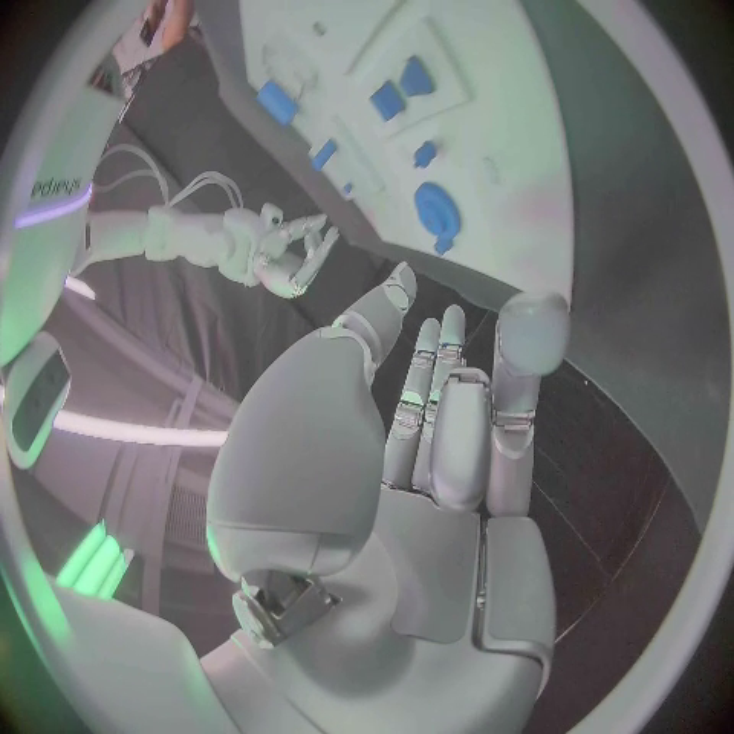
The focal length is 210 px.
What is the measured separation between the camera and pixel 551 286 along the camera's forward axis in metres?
0.14

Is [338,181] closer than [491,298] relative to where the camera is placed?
No

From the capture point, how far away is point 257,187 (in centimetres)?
99.5

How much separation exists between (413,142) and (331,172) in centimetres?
22.5

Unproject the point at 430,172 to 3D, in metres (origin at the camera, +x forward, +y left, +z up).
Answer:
(0.166, -0.059, 0.155)

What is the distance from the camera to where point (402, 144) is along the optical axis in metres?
0.16

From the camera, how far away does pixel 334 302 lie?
4.348 ft

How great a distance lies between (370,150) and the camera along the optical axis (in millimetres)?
197

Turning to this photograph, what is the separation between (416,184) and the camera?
197 millimetres

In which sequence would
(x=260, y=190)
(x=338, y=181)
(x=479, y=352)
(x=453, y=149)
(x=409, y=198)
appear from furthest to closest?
1. (x=260, y=190)
2. (x=479, y=352)
3. (x=338, y=181)
4. (x=409, y=198)
5. (x=453, y=149)

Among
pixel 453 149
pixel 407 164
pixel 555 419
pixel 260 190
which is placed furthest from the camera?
pixel 260 190

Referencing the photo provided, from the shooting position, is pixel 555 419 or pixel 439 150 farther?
pixel 555 419

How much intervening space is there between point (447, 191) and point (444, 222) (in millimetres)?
29

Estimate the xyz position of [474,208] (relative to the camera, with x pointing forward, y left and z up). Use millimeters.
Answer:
(162, -99, 122)

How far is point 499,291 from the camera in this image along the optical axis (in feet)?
0.73

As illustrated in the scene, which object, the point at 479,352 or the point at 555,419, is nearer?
the point at 555,419

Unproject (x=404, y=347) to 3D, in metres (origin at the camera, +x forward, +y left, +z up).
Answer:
(0.908, -0.148, 0.073)

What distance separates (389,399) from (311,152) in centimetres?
73.0

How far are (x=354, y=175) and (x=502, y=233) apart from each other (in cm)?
23.2

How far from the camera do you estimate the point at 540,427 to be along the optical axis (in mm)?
517

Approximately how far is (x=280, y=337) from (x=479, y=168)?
1.19 meters

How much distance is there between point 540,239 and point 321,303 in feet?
4.14

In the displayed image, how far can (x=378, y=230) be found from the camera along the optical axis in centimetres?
38.7
